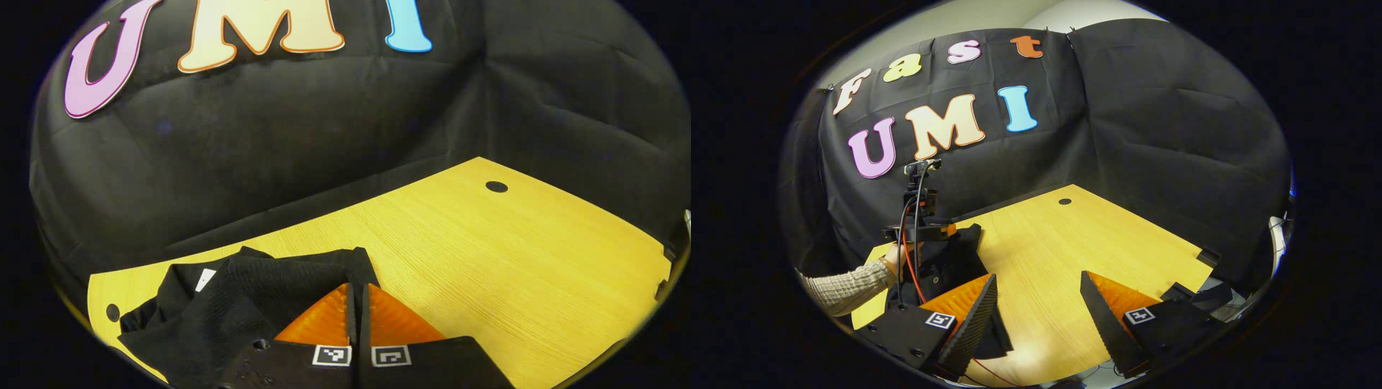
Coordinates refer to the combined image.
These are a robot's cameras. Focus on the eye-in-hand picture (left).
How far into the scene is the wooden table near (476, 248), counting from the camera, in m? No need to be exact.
It's roughly 0.28 m from the lens.
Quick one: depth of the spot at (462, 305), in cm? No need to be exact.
The depth is 20 cm.
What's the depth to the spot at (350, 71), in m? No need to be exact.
Estimated at 0.43 m.
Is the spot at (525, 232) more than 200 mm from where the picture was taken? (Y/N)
Y
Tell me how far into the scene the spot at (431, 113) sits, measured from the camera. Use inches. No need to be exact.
Maybe 23 in.
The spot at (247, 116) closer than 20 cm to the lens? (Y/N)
N
